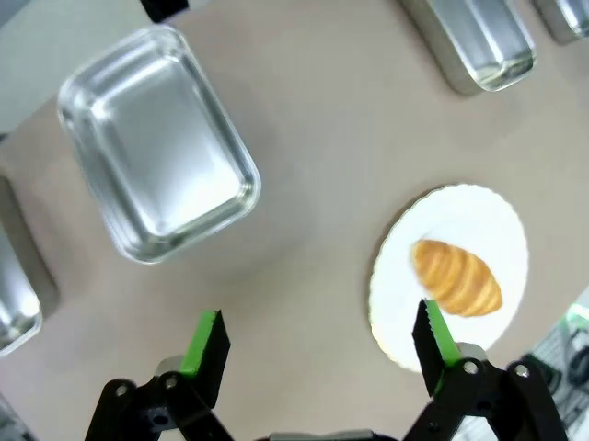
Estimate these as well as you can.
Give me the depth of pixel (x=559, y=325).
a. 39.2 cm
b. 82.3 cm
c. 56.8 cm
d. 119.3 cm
c

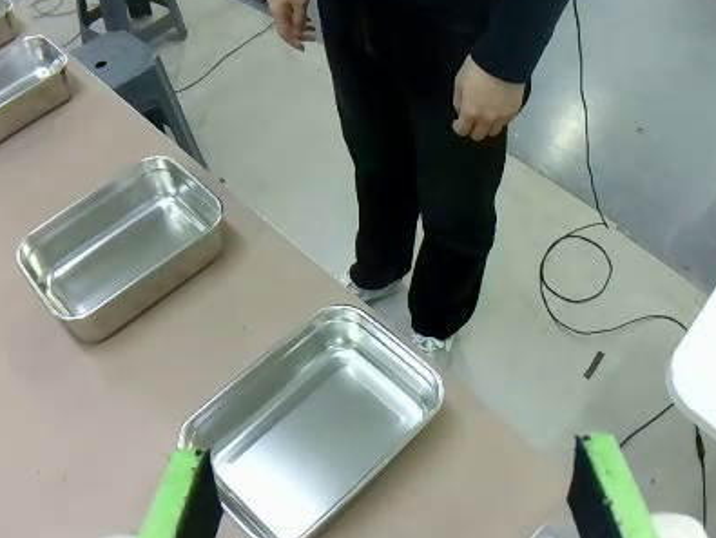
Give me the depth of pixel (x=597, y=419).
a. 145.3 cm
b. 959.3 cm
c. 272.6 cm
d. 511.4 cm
a

